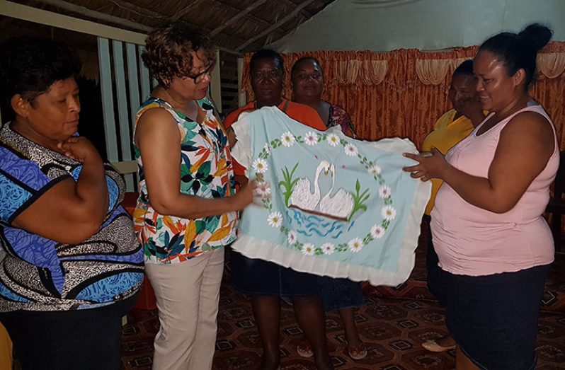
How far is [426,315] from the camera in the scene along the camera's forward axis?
9.45 feet

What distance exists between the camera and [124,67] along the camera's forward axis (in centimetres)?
341

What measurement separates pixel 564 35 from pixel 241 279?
4.72 metres

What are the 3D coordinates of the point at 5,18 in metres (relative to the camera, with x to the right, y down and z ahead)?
(-1.52, -0.91, 2.29)

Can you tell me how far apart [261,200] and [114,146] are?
2.25 metres

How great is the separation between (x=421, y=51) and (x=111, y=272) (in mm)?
4798

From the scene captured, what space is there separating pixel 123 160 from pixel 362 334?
2.30m

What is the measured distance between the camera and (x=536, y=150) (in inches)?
48.7

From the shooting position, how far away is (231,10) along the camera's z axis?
4320mm

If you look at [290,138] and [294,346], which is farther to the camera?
[294,346]

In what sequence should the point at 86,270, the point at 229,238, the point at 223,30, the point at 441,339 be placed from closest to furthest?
the point at 86,270, the point at 229,238, the point at 441,339, the point at 223,30

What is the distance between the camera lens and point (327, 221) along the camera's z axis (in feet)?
5.41

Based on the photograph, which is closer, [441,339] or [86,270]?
[86,270]

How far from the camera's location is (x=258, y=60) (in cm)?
221

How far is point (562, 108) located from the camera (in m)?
4.74

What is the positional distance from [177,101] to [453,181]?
95cm

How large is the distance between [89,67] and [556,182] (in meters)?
4.36

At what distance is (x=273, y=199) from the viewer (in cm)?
158

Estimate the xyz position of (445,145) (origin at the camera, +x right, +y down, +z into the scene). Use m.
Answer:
(0.84, -0.21, 2.17)

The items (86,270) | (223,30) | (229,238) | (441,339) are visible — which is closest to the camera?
(86,270)

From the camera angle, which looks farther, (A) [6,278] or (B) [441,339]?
(B) [441,339]

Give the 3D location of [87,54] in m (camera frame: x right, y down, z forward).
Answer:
(-1.42, -0.95, 3.06)

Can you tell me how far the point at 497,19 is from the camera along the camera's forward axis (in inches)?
188
